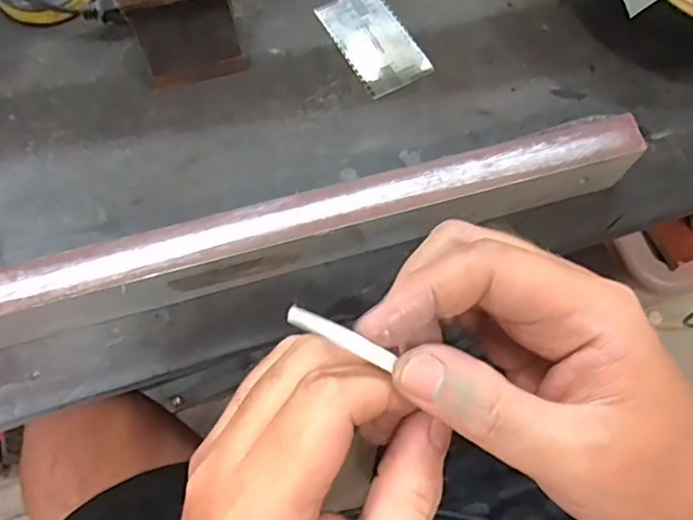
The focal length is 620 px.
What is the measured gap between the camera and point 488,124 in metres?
0.417

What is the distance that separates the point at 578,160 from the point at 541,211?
5.0 centimetres

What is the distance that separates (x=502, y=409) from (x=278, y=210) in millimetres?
180

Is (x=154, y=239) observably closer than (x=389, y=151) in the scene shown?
Yes

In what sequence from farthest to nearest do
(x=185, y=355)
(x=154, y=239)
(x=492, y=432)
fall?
(x=185, y=355) → (x=154, y=239) → (x=492, y=432)

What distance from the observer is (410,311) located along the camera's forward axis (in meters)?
0.201

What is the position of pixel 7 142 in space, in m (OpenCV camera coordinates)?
(-0.222, -0.077, 0.409)

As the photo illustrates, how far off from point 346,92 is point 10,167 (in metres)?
0.225

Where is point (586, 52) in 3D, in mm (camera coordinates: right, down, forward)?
(174, -151, 441)

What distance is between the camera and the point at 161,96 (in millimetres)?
419

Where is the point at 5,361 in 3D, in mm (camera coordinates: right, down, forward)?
(-195, 58, 359)

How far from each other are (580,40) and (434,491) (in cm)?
36.2

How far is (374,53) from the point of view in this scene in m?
0.440

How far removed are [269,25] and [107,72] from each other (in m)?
0.118

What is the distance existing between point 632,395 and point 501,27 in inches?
12.89

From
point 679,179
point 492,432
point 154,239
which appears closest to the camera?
point 492,432

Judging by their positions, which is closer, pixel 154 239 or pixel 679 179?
pixel 154 239

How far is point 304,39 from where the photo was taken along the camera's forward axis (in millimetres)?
443

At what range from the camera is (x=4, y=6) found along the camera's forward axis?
440 millimetres

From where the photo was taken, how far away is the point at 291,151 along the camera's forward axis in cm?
40.9

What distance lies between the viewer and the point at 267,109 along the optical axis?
0.418 metres

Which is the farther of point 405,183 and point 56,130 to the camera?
point 56,130

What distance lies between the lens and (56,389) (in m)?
0.355
